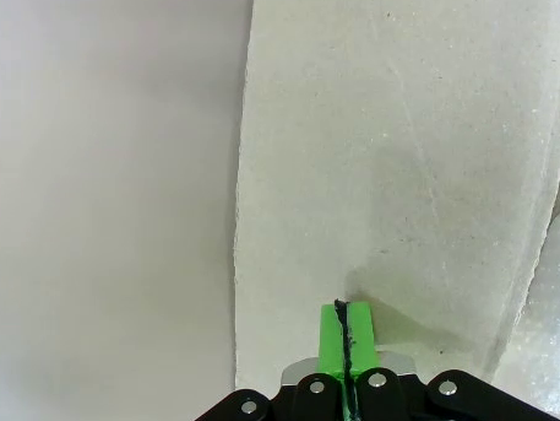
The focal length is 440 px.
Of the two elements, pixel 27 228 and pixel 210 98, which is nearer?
pixel 210 98

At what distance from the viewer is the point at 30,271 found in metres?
0.231

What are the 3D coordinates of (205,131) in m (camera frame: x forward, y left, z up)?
(0.200, 0.035, 0.036)

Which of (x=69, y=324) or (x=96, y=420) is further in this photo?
(x=96, y=420)

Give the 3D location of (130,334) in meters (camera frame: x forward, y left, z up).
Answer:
(0.243, 0.088, -0.072)

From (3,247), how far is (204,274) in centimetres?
12.5

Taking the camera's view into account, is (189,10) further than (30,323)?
No

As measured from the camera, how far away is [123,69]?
0.625 feet

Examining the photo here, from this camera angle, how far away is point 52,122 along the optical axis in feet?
0.657

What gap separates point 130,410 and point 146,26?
0.235 metres

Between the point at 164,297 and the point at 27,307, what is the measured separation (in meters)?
0.096

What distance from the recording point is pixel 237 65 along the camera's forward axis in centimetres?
18.9

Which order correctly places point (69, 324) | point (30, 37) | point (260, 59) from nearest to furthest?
point (260, 59), point (30, 37), point (69, 324)

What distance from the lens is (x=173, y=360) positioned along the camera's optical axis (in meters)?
0.248

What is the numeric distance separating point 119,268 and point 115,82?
97 millimetres

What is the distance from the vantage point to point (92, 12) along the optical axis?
0.595 ft

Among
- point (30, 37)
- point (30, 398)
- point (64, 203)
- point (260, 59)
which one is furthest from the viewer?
point (30, 398)

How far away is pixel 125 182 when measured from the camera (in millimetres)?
210

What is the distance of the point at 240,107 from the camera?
0.642 feet

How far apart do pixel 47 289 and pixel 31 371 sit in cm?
7.8

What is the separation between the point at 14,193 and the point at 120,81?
0.091 m

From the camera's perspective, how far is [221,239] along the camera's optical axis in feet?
0.719

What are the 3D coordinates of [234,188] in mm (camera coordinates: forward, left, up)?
(209, 22, 10)
